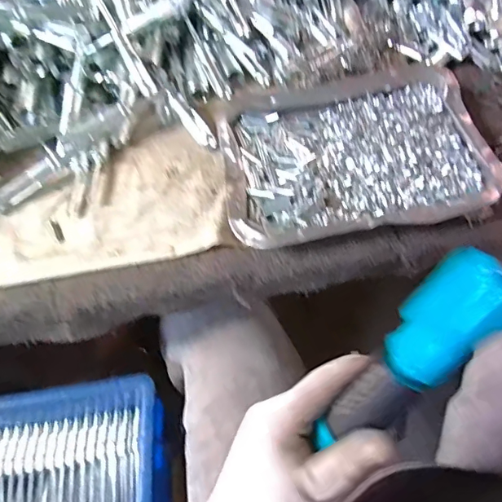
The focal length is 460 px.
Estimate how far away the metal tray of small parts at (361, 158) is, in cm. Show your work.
Opposite edges: (226, 209), (501, 166)
Actual span ~ 28.1 cm
Apparent span = sqrt((501 - 226)**2 + (209 - 166)**2) = 278 px
Distance = focal length * actual span / apparent span = 460 * 28.1 / 278 = 46.5 cm
